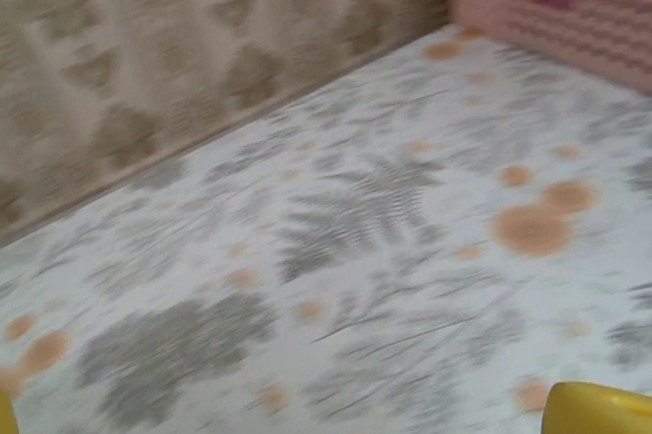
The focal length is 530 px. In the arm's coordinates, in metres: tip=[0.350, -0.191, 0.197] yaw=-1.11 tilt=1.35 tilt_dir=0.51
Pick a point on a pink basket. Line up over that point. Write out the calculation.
Pink basket: pixel (632, 34)
Going straight down, the gripper lands: below the image
Gap right in the image ≈ 0.253 m
Gap up in the image ≈ 0.346 m
Image right, in the arm's axes = (cos(yaw), sin(yaw)) = (cos(-1.11), sin(-1.11)) = (0.445, -0.896)
Image up, in the arm's axes = (-sin(yaw), cos(yaw)) = (0.896, 0.445)
Move = gap right * image right + gap up * image up = 0.253 * (0.445, -0.896) + 0.346 * (0.896, 0.445) = (0.423, -0.073) m
New position = tip + move = (0.350, -0.191) + (0.423, -0.073) = (0.773, -0.264) m
Distance to move = sqrt(0.423^2 + (-0.073)^2) = 0.429 m
Lined up before moving (within 0.02 m)? 0.429 >= 0.02, so no
